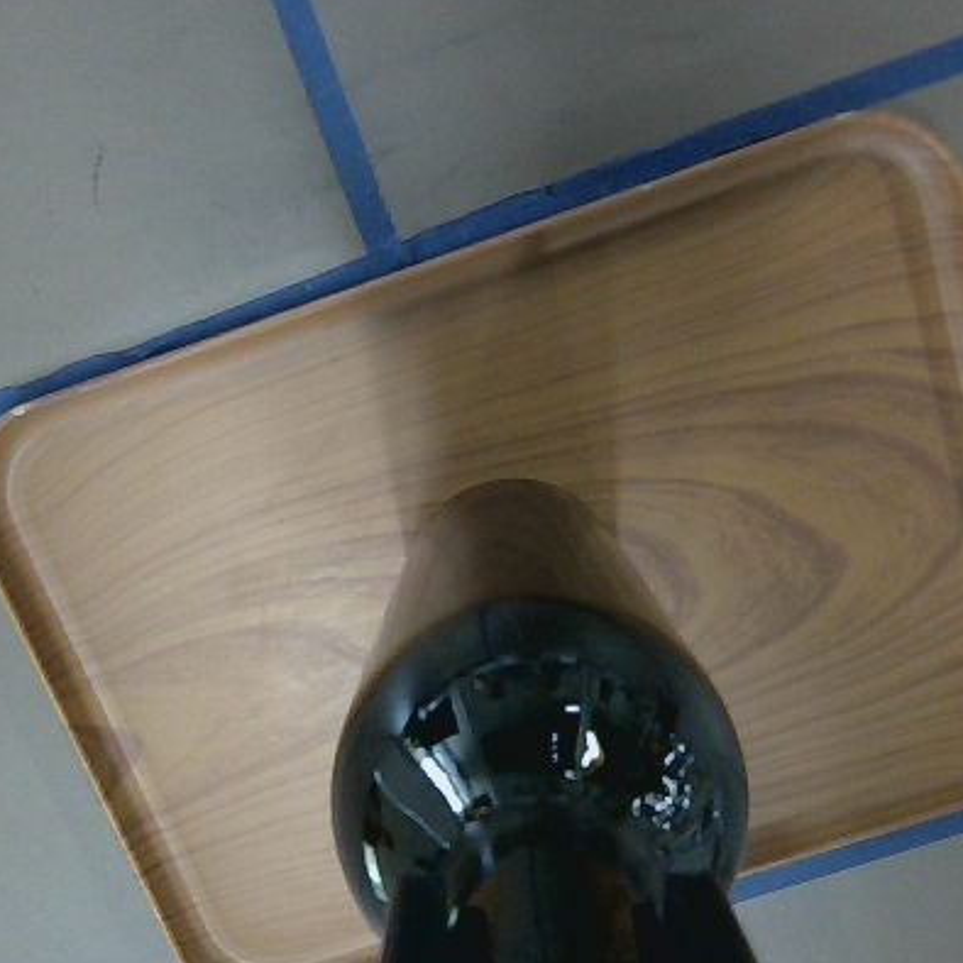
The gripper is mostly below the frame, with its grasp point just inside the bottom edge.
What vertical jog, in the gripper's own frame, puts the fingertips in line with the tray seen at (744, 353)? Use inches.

The gripper should go 3.7 in up.

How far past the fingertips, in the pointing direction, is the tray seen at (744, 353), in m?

It's 0.191 m.

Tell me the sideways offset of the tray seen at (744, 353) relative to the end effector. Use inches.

2.8 in to the right or so.

